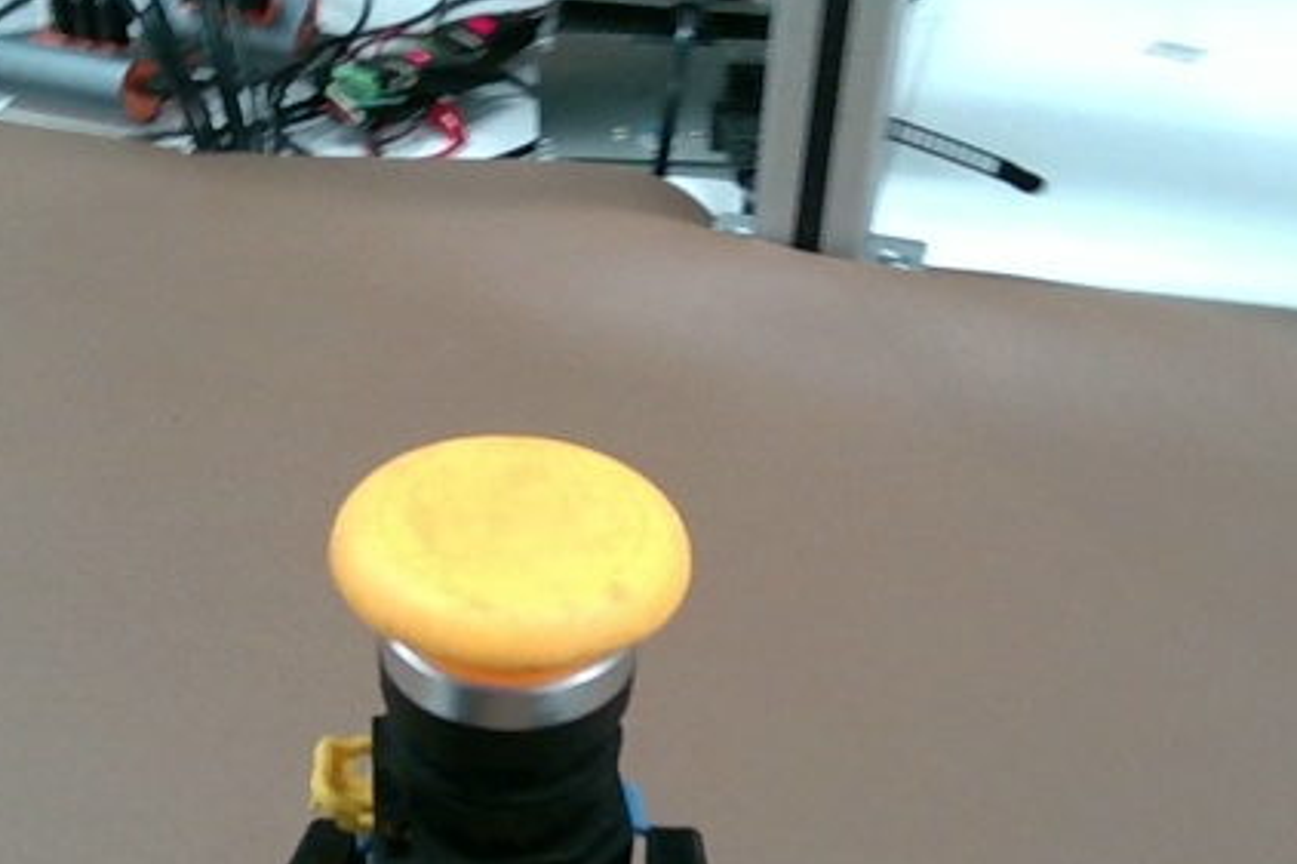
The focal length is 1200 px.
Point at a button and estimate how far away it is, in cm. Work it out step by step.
Pixel: (508, 554)
Edges: (330, 561), (693, 561)
Apparent span = 693 − 330 = 363 px
Physical span ≈ 3.7 cm
Depth = focal length × physical span ÷ apparent span = 1200 × 3.7 ÷ 363 = 12.2 cm
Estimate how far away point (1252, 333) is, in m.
0.41
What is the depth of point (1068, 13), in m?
0.72
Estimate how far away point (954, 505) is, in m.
0.33
